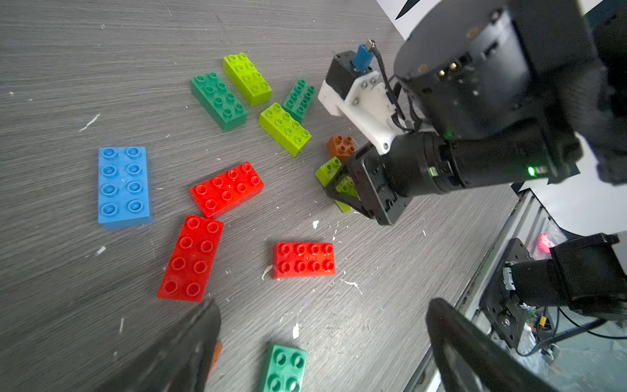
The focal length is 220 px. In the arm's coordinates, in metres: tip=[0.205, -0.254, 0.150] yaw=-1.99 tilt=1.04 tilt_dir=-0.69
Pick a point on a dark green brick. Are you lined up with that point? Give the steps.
Dark green brick: pixel (284, 368)
Going straight down, the gripper lands at: (256, 316)
Offset right in the image ≈ 0.024 m
Offset up in the image ≈ -0.035 m
Image right, in the arm's axes = (cos(yaw), sin(yaw)) = (cos(-1.99), sin(-1.99)) = (-0.407, -0.913)
Image up, in the arm's axes = (-sin(yaw), cos(yaw)) = (0.913, -0.407)
Move = offset right * image right + offset up * image up = 0.024 * (-0.407, -0.913) + (-0.035) * (0.913, -0.407) = (-0.042, -0.008) m
Target = tip + move = (0.205, -0.254) + (-0.042, -0.008) = (0.163, -0.262) m
Length of the move = sqrt((-0.042)^2 + (-0.008)^2) = 0.043 m
Lined up (within 0.02 m)? 0.043 >= 0.02, so no
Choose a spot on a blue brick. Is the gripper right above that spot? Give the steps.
Blue brick: pixel (123, 186)
Going straight down, the gripper lands at: (256, 316)
Offset right in the image ≈ -0.125 m
Offset up in the image ≈ 0.088 m
Image right, in the arm's axes = (cos(yaw), sin(yaw)) = (cos(-1.99), sin(-1.99)) = (-0.407, -0.913)
Image up, in the arm's axes = (-sin(yaw), cos(yaw)) = (0.913, -0.407)
Move = offset right * image right + offset up * image up = -0.125 * (-0.407, -0.913) + 0.088 * (0.913, -0.407) = (0.131, 0.078) m
Target = tip + move = (0.205, -0.254) + (0.131, 0.078) = (0.336, -0.176) m
Length of the move = sqrt(0.131^2 + 0.078^2) = 0.152 m
Lined up (within 0.02 m)? 0.152 >= 0.02, so no
